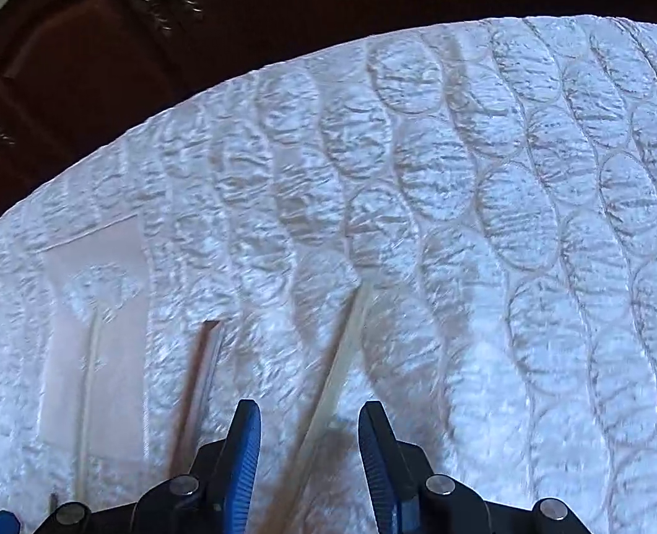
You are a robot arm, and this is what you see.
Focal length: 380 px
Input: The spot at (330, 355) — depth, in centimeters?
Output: 14.6 cm
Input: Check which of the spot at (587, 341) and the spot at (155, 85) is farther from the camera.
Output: the spot at (155, 85)
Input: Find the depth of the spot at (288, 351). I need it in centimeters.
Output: 15.1 cm
